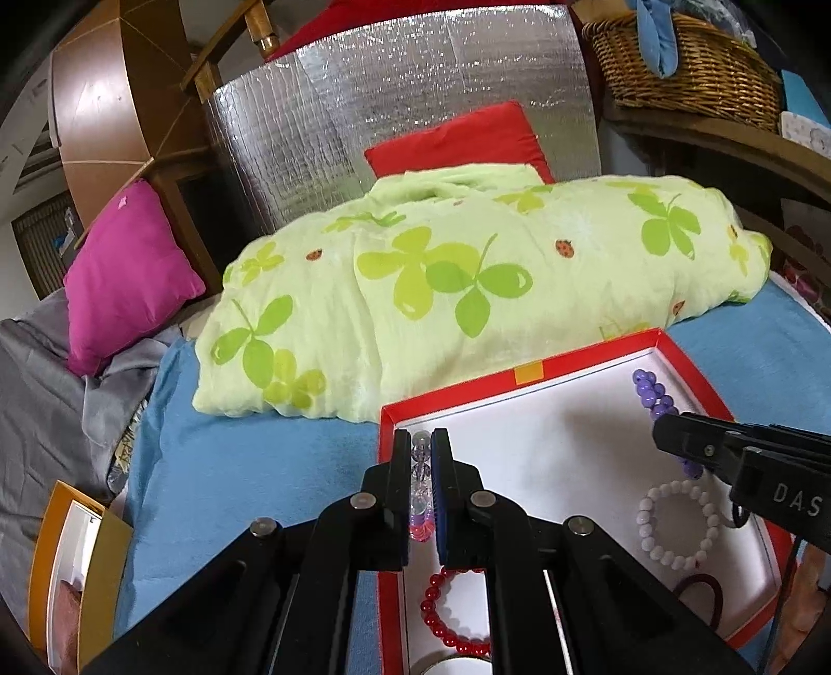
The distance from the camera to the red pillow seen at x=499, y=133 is 59.7 cm.
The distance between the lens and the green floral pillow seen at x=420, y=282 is 27.1 cm.
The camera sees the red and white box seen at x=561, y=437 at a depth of 21.8 cm.
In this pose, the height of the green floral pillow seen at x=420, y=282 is 14.4 cm.
